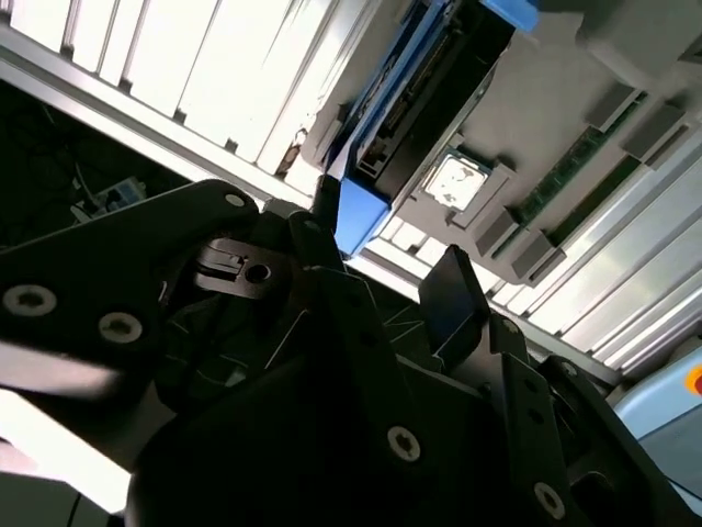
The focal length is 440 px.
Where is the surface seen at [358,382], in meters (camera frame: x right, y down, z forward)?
(0.001, 0.020, 0.070)

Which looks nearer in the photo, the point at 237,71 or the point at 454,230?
the point at 237,71

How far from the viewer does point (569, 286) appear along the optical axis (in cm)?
35.8

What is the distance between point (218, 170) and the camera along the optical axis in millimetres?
323

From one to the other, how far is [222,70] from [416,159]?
19.4cm

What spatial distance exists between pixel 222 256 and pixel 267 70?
0.22m

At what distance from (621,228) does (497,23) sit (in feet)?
0.87

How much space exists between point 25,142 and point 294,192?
121.7cm

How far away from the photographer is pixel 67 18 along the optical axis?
0.27 metres

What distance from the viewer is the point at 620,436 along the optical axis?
9.8cm

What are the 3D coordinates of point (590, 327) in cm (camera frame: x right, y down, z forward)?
(21.2, 5.8, 37.9)

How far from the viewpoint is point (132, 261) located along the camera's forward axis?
0.246ft

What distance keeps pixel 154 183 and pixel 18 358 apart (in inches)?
50.54

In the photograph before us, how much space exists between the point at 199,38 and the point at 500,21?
0.713 feet

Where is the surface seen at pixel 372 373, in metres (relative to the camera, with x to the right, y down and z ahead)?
(0.004, 0.019, 0.074)

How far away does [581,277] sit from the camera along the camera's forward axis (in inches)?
13.89

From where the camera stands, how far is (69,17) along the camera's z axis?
272mm

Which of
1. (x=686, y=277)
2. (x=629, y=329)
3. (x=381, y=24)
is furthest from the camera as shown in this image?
(x=629, y=329)

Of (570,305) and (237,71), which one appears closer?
(237,71)

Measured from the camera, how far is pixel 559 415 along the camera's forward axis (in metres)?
0.10

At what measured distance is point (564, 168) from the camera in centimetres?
28.6

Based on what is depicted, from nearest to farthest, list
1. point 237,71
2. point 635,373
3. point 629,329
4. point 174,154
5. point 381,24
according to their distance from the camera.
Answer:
1. point 381,24
2. point 237,71
3. point 174,154
4. point 629,329
5. point 635,373

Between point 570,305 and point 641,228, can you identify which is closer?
point 641,228
